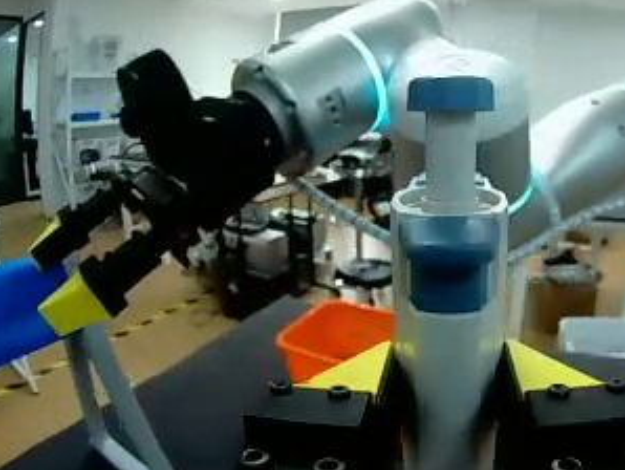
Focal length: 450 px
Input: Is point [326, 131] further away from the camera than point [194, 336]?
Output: No
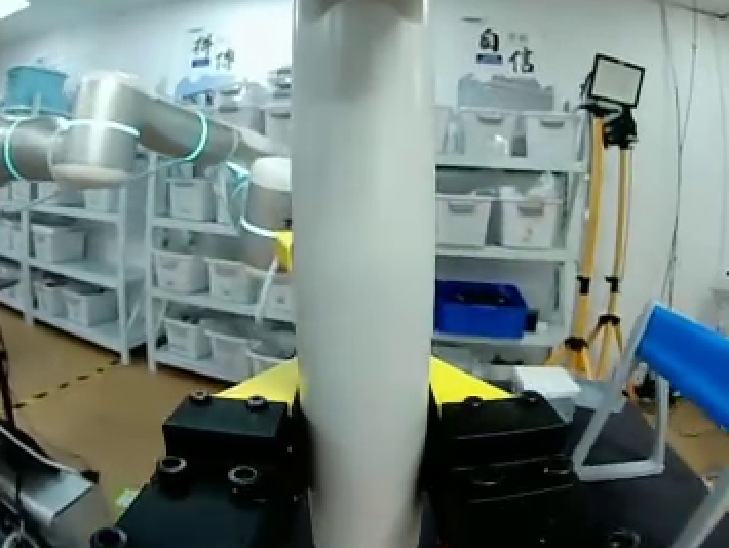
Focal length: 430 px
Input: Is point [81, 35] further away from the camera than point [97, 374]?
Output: Yes
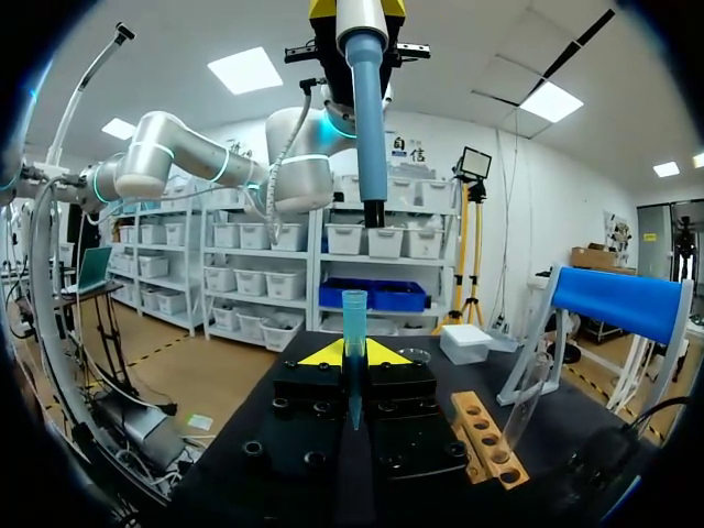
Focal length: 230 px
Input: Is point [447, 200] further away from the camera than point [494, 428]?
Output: Yes
